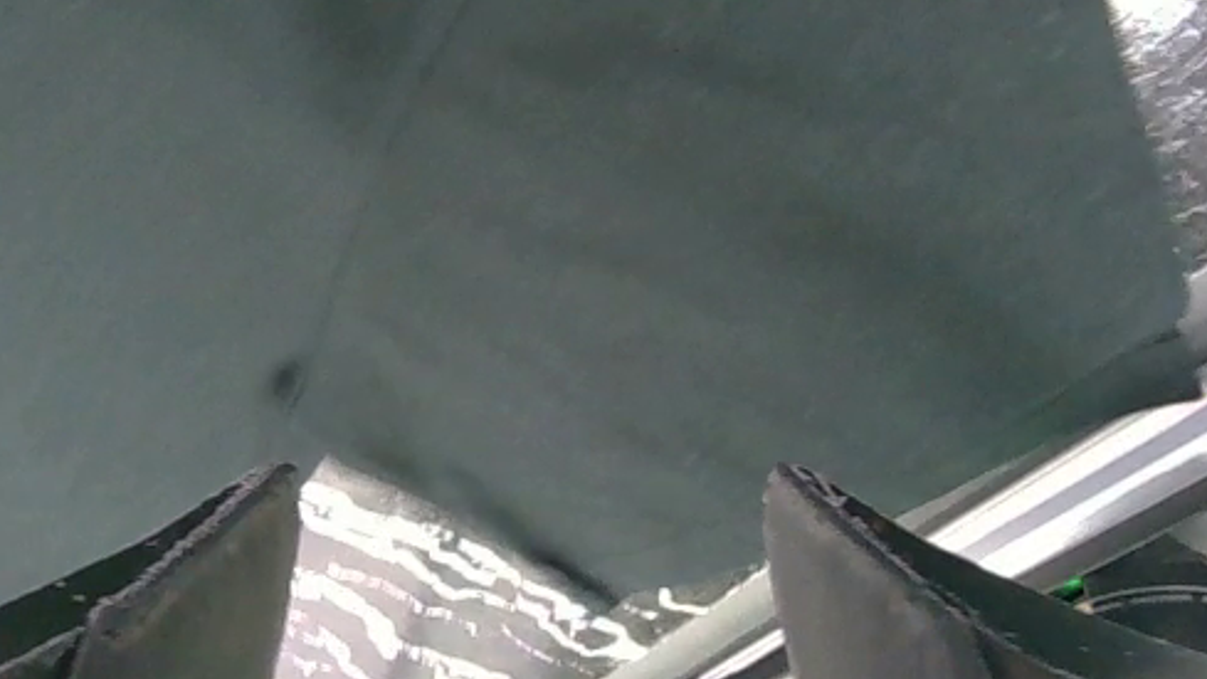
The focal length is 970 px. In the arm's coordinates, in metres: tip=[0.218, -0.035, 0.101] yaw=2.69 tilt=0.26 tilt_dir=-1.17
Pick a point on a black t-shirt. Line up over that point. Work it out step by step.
Black t-shirt: at (482, 82)
Spot straight below the gripper: (612, 192)
Offset right in the image ≈ -0.027 m
Offset up in the image ≈ 0.024 m
Image right, in the arm's axes = (cos(yaw), sin(yaw)) = (cos(2.69), sin(2.69)) = (-0.900, 0.436)
Image up, in the arm's axes = (-sin(yaw), cos(yaw)) = (-0.436, -0.900)
Move = offset right · image right + offset up · image up = -0.027 · (-0.900, 0.436) + 0.024 · (-0.436, -0.900) = (0.014, -0.033) m
Target = tip + move = (0.218, -0.035) + (0.014, -0.033) = (0.232, -0.068) m
Distance to move = √(0.014² + (-0.033)²) = 0.036 m
Lined up before the move (within 0.02 m)? 0.036 ≥ 0.02, so no
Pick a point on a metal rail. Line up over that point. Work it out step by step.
Metal rail: at (734, 645)
Spot straight below the gripper: (612, 192)
Offset right in the image ≈ 0.047 m
Offset up in the image ≈ -0.178 m
Image right, in the arm's axes = (cos(yaw), sin(yaw)) = (cos(2.69), sin(2.69)) = (-0.900, 0.436)
Image up, in the arm's axes = (-sin(yaw), cos(yaw)) = (-0.436, -0.900)
Move = offset right · image right + offset up · image up = 0.047 · (-0.900, 0.436) + (-0.178) · (-0.436, -0.900) = (0.035, 0.181) m
Target = tip + move = (0.218, -0.035) + (0.035, 0.181) = (0.253, 0.146) m
Distance to move = √(0.035² + 0.181²) = 0.184 m
Lined up before the move (within 0.02 m)? 0.184 ≥ 0.02, so no
